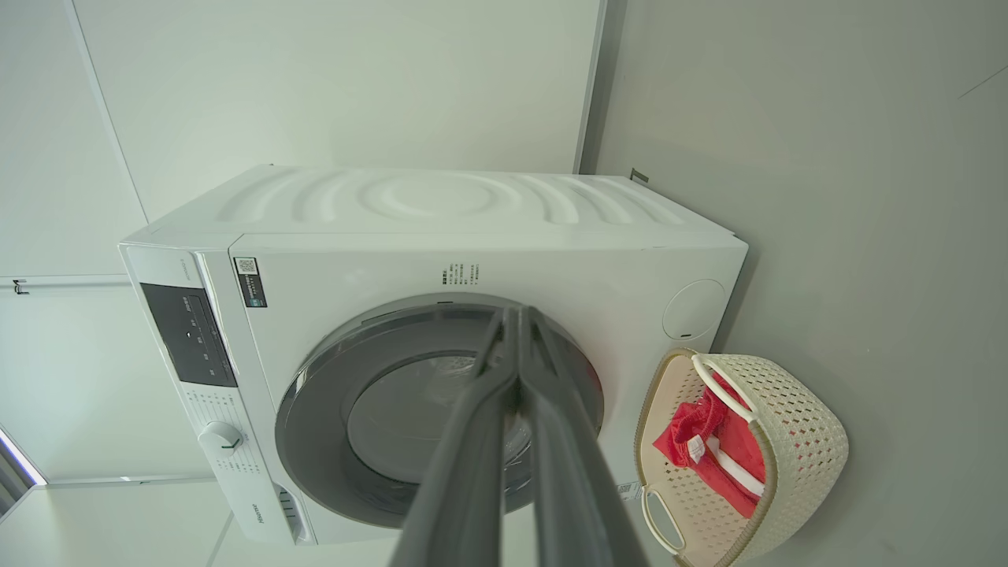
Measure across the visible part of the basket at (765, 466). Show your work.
True size ≈ 28.4 cm
Endpoints: (636, 452), (838, 474)
Size in pixels = √((838 - 636)² + (474 - 452)²) = 203 px
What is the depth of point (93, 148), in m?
0.841
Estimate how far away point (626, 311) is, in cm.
53.5
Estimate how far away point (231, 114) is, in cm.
86.4
